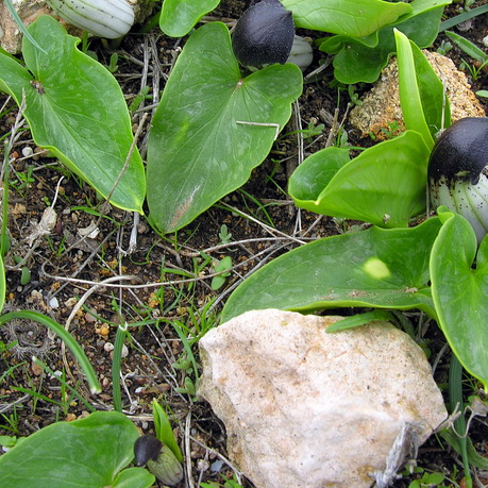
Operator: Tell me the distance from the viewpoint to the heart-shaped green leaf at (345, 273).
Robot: 38.1 centimetres
